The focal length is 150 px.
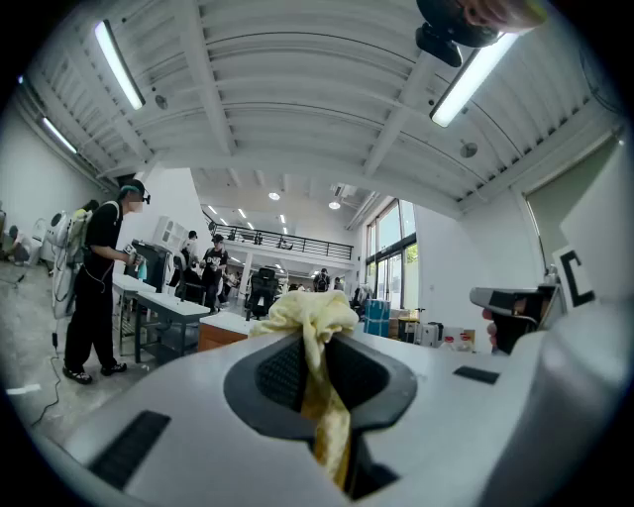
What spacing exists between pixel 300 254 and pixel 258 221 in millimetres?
2652

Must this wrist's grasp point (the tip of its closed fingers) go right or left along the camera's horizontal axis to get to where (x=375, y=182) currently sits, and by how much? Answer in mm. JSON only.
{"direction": "right", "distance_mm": 832}

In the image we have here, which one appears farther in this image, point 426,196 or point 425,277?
point 425,277

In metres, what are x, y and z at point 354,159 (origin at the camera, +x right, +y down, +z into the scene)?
(0.542, -1.315, 1.859)

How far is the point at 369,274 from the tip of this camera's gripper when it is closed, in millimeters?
6720

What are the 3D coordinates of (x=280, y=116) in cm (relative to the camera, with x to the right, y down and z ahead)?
(-39.6, -159.4, 135.0)

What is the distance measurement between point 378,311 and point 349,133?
324.9 cm

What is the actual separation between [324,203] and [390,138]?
20.239 ft

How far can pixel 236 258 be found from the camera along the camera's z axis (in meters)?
6.737

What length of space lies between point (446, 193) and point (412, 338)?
288.4 cm

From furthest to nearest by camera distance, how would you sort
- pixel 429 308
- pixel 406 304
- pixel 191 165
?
pixel 406 304
pixel 429 308
pixel 191 165

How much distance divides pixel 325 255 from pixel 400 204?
12.907 feet

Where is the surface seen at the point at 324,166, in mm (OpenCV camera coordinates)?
(124, -1180, 1858)

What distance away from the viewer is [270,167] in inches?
72.87

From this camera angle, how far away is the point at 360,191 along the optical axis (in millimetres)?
6032

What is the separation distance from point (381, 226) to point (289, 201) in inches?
174.26

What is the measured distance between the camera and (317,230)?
23.491ft

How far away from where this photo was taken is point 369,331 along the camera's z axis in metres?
3.062

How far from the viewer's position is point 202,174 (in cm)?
584.0

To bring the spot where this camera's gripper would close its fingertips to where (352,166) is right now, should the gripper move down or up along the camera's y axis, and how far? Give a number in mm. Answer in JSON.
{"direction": "up", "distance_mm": 1269}

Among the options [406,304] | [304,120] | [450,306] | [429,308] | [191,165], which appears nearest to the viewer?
[304,120]

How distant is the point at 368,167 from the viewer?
1.764 metres

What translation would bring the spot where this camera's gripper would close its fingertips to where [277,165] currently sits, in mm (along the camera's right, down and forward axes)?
(-508, -1240, 1707)

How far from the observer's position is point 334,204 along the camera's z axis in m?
6.659

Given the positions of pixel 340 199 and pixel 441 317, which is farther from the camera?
pixel 340 199

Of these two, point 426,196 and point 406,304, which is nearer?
point 426,196

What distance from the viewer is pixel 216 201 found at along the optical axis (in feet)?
21.359
